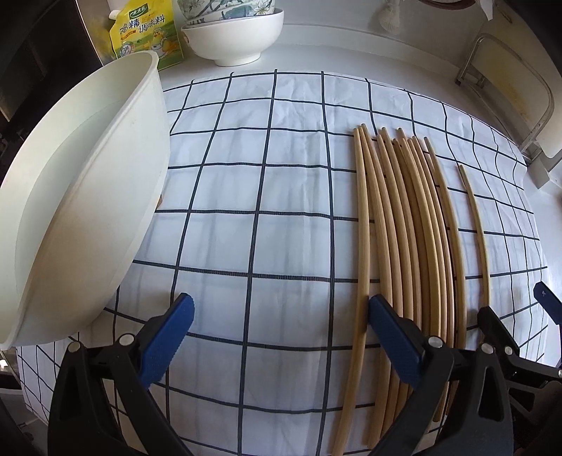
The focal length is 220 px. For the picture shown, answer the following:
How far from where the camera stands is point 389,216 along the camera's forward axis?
0.417 feet

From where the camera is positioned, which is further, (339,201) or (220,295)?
(339,201)

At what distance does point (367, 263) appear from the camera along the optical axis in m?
0.118

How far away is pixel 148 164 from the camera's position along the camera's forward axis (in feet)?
0.332

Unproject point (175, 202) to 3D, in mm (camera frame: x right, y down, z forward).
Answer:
(-74, -23, 138)

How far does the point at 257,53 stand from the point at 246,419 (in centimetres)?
36.4

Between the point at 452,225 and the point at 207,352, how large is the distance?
18.8cm

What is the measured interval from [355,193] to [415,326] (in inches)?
3.69

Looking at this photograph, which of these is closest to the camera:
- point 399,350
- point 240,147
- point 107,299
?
point 399,350

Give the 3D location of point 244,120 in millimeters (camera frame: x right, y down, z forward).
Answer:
(-31, -98, 163)

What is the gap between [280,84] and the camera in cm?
17.1

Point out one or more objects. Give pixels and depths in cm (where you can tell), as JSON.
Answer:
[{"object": "chopsticks", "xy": [404, 224], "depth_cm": 12.5}, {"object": "white tub", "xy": [81, 217]}, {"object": "checked cloth", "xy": [266, 196], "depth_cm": 13.7}]

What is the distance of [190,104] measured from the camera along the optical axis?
176 mm

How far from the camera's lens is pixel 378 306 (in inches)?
3.76

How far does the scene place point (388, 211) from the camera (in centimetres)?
12.9

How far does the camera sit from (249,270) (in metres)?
0.120

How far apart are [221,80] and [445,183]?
0.238 m

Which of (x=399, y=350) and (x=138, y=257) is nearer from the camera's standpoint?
(x=399, y=350)
